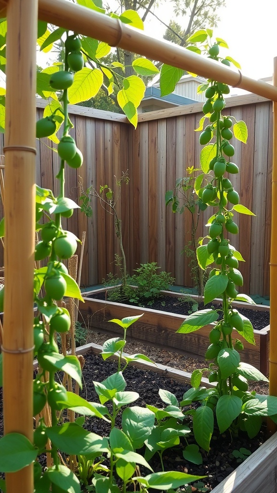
Quick check: how far is the cluster of green fruit at 64,84 from the bamboo node joint at 19,148, in centimetres? Roughly is fine.
=> 18
Measured side to side, is the cluster of green fruit at 64,84 larger than 5 cm? Answer yes or no.
=> Yes.
Say which is more distant from the camera: the wooden raised garden bed at 167,328 or the large green leaf at 77,439.
=> wooden raised garden bed
Of the green leaf at 167,479 and the cluster of green fruit at 64,84, name the bigger one.
=> cluster of green fruit
The bamboo node joint at 19,148 length, in centimetres? Roughly is fine.
=> 6
